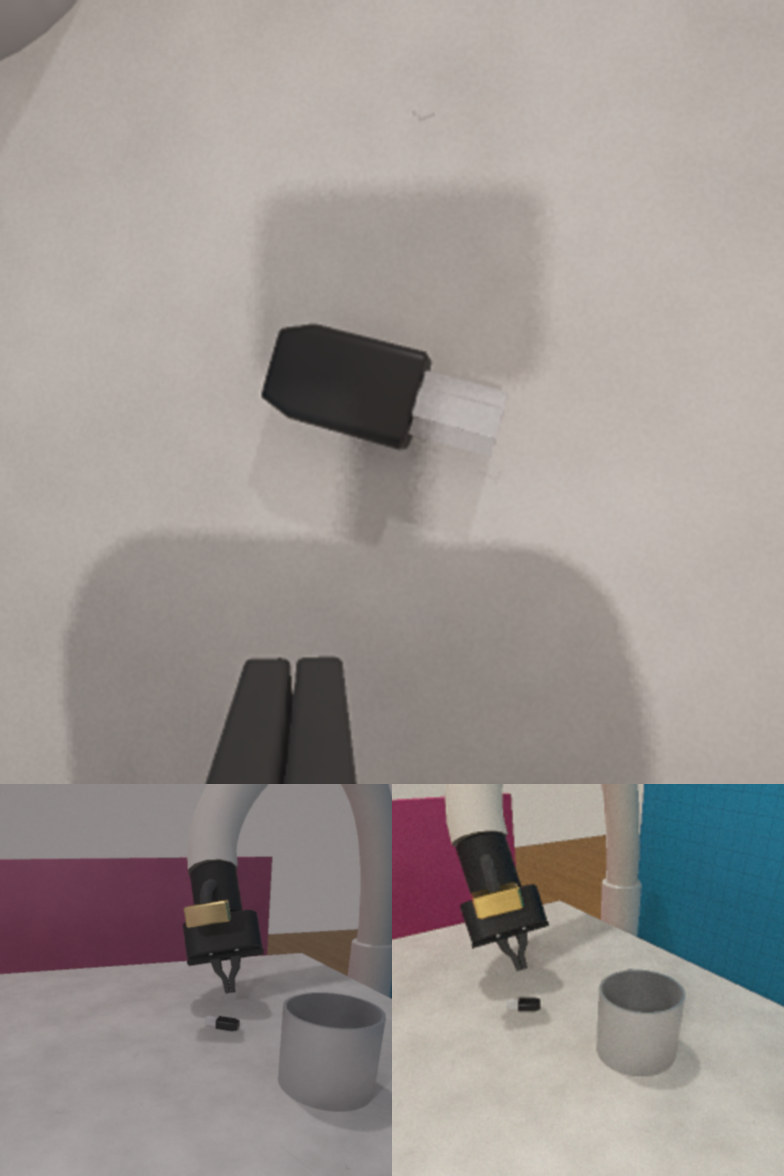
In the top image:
The z-distance from the camera to the plug at <376, 390> is 11.7 cm.
Seen from the camera, point <468, 623> lies at a depth of 12.3 cm.
Point <770, 449> sits 11.9 cm from the camera.
Point <485, 593> has a depth from the camera of 12.3 cm.
The z-distance from the camera to point <213, 74> is 13.9 cm.
The camera sees point <507, 28> at a depth of 13.2 cm.
Going straight from the plug at <376, 390> to point <633, 220> covers 5.7 cm.
Point <384, 284> has a depth from the camera of 13.1 cm.
